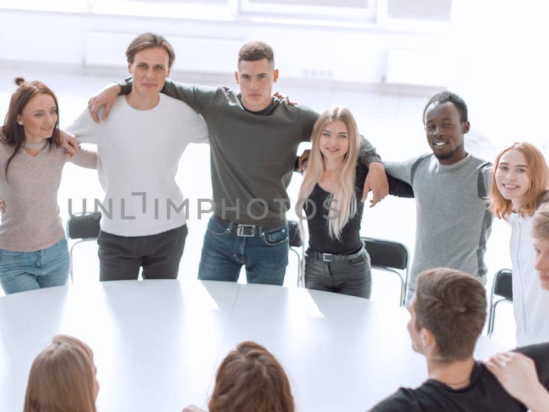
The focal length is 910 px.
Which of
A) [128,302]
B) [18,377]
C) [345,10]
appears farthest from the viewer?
[345,10]

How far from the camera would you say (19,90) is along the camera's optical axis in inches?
150

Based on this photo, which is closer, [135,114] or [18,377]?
[18,377]

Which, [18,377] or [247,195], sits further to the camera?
[247,195]

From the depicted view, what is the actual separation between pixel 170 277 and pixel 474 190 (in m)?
1.44

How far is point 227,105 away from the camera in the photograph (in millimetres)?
4109

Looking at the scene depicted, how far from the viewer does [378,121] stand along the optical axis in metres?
8.98

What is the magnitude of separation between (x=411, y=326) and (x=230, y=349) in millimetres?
1076

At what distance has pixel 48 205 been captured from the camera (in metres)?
3.96

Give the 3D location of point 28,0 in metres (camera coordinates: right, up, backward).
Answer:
(-2.82, 2.36, -10.29)

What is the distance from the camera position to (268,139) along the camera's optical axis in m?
4.05

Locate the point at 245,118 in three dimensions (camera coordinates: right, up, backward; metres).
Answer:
(-0.13, 0.39, -4.07)

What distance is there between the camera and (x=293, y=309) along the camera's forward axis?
369cm

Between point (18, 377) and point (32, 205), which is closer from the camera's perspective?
point (18, 377)

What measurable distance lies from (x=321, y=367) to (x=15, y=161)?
5.34 feet

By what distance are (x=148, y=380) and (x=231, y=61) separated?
6.92 meters

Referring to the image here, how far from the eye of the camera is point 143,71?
4.01m

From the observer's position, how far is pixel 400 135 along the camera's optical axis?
28.2 feet

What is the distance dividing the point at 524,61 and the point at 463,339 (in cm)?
632

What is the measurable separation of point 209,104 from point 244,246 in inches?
26.1

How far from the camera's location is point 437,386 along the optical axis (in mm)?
2317

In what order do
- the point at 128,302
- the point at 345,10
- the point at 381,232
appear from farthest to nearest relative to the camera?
the point at 345,10 → the point at 381,232 → the point at 128,302

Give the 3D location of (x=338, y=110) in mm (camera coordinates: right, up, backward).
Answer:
(274, 414, -3986)
